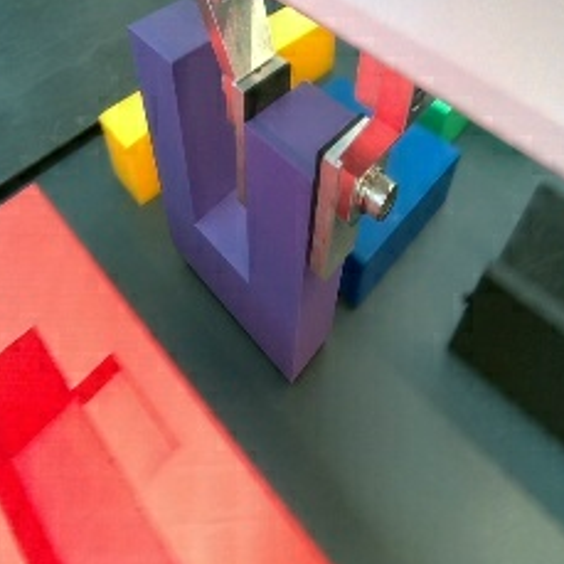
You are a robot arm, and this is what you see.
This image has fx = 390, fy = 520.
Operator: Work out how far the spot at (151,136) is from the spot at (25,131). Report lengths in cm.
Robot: about 14.1 cm
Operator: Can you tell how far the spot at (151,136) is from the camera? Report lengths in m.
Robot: about 0.195 m
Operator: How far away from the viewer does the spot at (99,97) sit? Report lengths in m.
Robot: about 0.298 m
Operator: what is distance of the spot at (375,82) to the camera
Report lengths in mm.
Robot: about 108 mm
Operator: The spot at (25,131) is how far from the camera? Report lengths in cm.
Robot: about 26.9 cm
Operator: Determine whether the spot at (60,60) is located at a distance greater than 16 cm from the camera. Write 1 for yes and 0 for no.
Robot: 1
